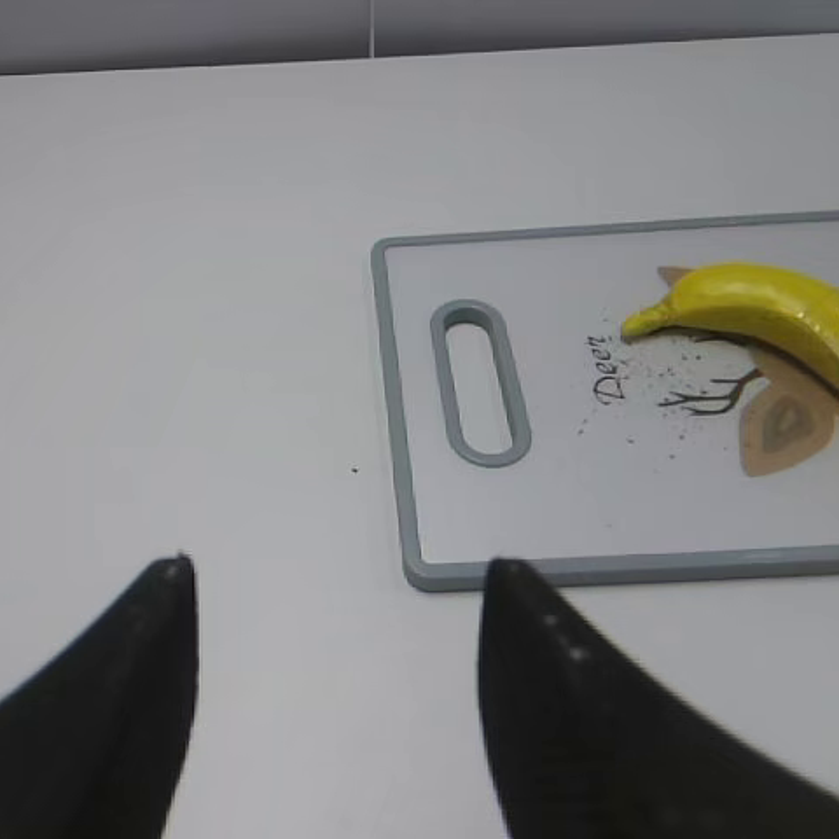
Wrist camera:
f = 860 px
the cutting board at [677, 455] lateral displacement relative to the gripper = 6.4 in to the right
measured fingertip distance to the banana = 15.0 in
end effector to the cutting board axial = 10.6 in
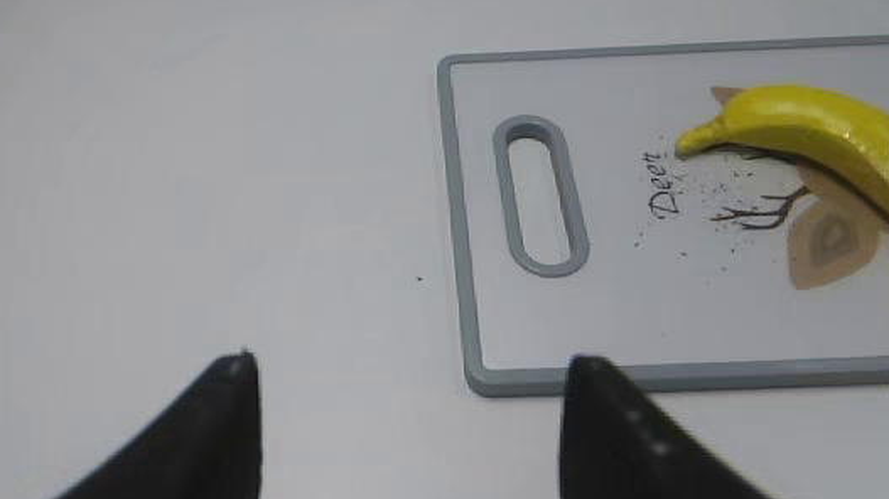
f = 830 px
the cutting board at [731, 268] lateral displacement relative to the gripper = 6.3 in to the right
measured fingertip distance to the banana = 15.0 in
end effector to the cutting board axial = 10.6 in
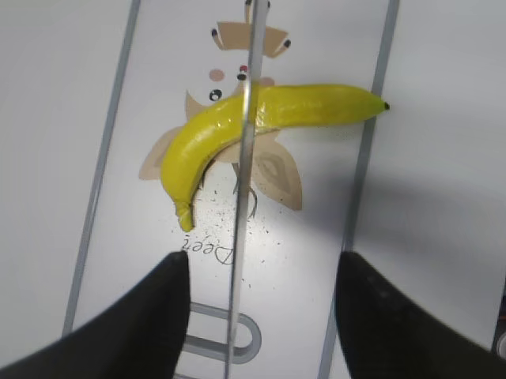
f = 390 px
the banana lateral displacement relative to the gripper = 1.5 in to the right
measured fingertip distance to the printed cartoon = 7.9 in
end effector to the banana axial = 7.2 in
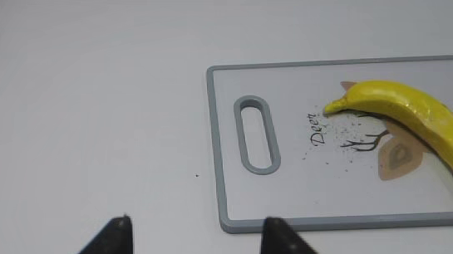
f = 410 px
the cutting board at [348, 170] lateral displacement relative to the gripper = 6.1 in to the right
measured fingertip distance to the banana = 15.0 in
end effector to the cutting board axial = 10.7 in
